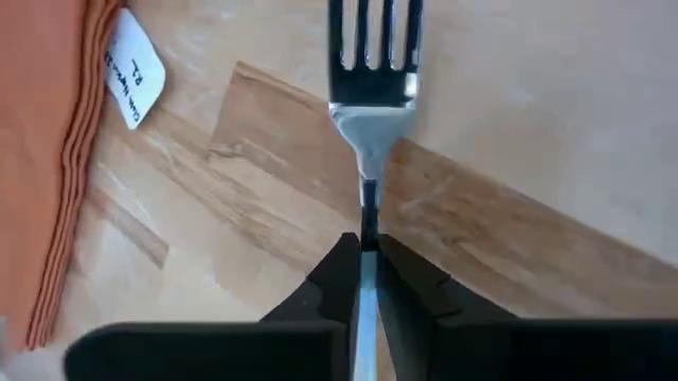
deeper of pixel (32, 233) and pixel (387, 131): Pixel (32, 233).
estimated depth of pixel (607, 82): 9.2 cm.
pixel (293, 92) compared to pixel (100, 85), nearer: Pixel (293, 92).
pixel (408, 86) distance to camera: 9.7 cm.
distance pixel (540, 290) to pixel (100, 85): 21.3 cm.
depth of pixel (540, 290): 10.2 cm.
